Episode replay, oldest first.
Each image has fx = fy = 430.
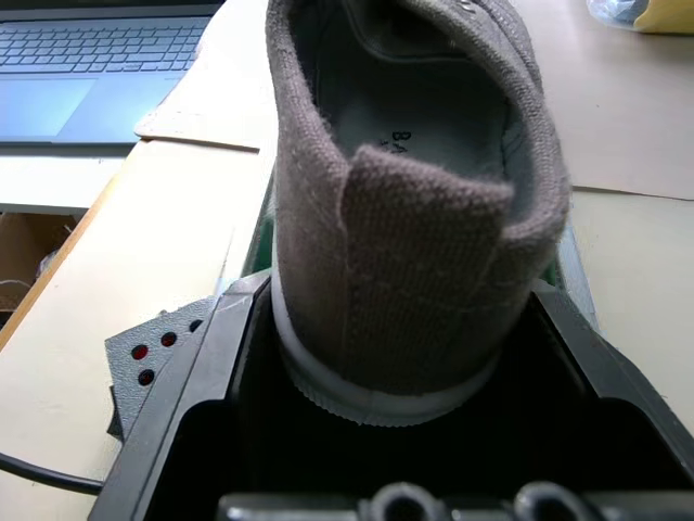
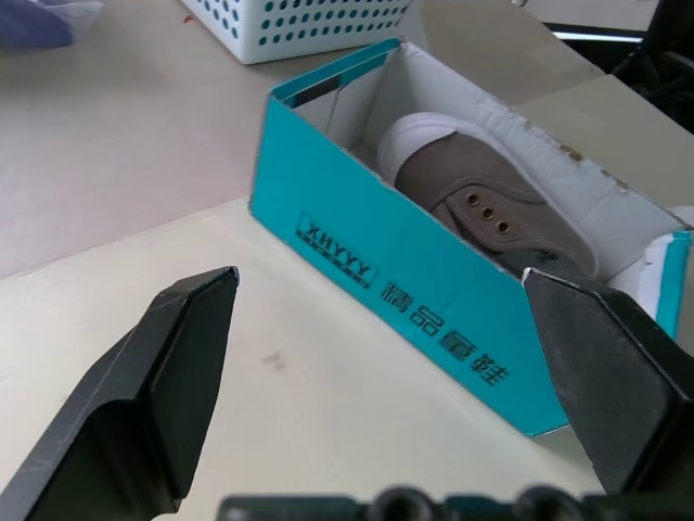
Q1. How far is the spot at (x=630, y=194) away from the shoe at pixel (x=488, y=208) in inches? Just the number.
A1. 3.5

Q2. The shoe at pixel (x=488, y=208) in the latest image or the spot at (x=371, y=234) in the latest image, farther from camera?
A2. shoe at pixel (x=488, y=208) in the latest image

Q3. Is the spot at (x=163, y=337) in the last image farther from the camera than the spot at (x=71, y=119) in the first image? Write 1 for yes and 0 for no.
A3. 0

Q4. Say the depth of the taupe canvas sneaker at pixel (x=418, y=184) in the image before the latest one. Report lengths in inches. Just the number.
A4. 1.9

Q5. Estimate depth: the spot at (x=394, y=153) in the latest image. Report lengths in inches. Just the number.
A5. 10.9

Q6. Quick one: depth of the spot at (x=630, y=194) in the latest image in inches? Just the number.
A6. 10.0

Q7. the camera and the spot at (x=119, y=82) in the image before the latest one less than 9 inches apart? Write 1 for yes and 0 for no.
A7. 0

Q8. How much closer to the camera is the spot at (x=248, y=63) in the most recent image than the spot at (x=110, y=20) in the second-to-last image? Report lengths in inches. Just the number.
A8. 5.2

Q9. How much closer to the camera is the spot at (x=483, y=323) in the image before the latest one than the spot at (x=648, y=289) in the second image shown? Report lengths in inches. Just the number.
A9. 6.6

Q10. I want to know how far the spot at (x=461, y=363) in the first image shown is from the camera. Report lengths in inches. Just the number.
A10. 2.6

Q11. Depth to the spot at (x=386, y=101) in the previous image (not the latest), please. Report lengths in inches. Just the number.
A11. 3.5

